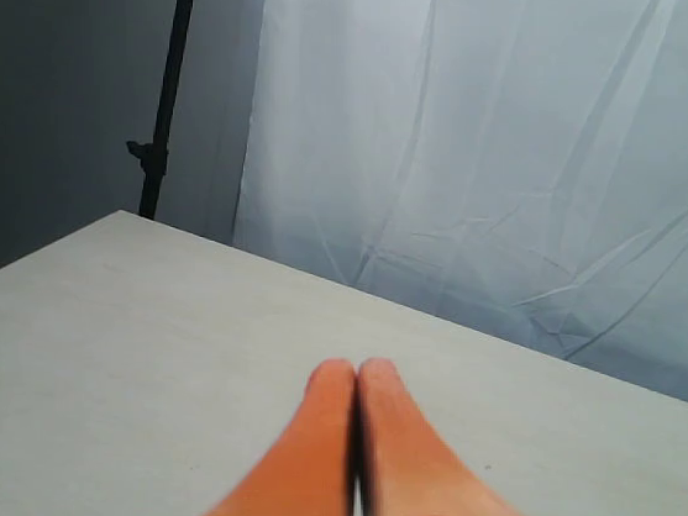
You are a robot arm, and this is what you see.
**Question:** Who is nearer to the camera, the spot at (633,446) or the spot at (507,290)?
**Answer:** the spot at (633,446)

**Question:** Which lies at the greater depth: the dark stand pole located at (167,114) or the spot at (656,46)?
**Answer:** the dark stand pole located at (167,114)

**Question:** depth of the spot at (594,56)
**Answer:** 636 millimetres

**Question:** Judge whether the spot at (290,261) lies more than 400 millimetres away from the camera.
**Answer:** yes

